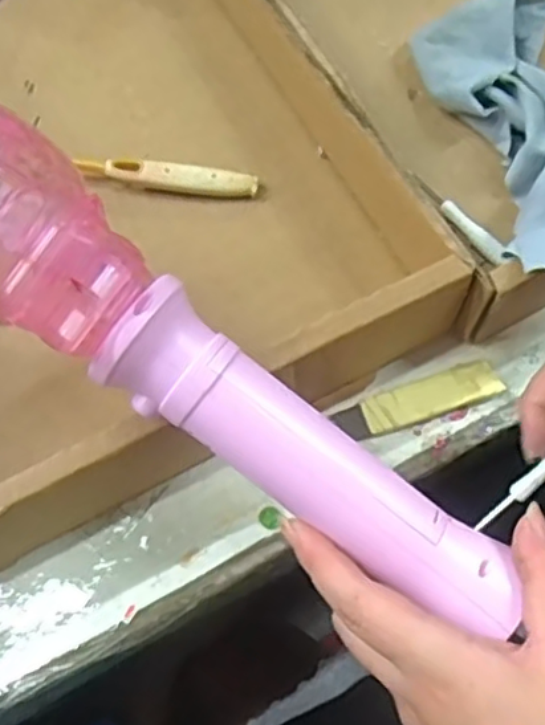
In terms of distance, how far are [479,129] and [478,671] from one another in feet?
0.94

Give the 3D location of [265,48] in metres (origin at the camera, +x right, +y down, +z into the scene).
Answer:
(-0.004, -0.178, 0.446)

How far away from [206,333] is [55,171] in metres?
0.08

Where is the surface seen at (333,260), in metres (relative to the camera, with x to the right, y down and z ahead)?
(0.031, -0.052, 0.397)

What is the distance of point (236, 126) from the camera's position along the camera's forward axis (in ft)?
1.42

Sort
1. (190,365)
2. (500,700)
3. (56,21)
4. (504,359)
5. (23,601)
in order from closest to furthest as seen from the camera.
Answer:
1. (500,700)
2. (190,365)
3. (23,601)
4. (504,359)
5. (56,21)

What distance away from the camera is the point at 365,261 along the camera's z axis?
0.40m

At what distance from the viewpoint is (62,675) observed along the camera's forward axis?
331mm

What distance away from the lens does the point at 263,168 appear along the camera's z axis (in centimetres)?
42.1

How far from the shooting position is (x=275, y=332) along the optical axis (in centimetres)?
38.3

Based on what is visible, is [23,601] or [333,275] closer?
[23,601]

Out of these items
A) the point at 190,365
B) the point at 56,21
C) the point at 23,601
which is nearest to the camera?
the point at 190,365

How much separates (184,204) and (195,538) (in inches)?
6.95

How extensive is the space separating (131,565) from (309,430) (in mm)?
116

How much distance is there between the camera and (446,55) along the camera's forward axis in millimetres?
424

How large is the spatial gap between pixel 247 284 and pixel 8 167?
157 millimetres

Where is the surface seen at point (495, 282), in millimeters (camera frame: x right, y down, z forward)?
(96, -34, 337)

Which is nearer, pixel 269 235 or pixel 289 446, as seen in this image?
pixel 289 446

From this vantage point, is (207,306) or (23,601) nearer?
(23,601)

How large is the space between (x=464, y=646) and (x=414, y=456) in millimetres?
118

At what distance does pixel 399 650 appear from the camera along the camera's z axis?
264 millimetres

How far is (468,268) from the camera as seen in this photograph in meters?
0.34

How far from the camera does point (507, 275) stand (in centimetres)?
33.6
